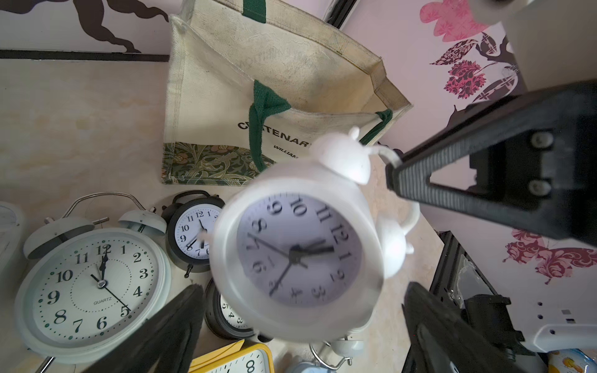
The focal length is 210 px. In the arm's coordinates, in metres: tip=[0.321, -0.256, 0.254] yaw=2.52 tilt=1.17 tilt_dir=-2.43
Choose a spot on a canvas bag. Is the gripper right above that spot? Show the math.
Canvas bag: at (226, 80)
Spot straight below the gripper: (216, 325)
Gap right in the image: about -0.061 m (as if seen from straight overhead; perspective puts the point's pixel right of the landing spot)
Gap up in the image: about 0.162 m
Image right, in the arm's axes = (cos(yaw), sin(yaw)) = (cos(2.52), sin(2.52)) = (-0.813, 0.582)
Image up, in the arm's axes = (-sin(yaw), cos(yaw)) = (-0.582, -0.813)
Move = gap right * image right + gap up * image up = -0.061 * (-0.813, 0.582) + 0.162 * (-0.582, -0.813) = (-0.045, -0.167) m
Target = tip + move = (0.321, -0.256) + (-0.045, -0.167) = (0.276, -0.423) m
Length of the move = sqrt((-0.045)^2 + (-0.167)^2) = 0.173 m
Lined up (within 0.02 m)? 0.173 >= 0.02, so no
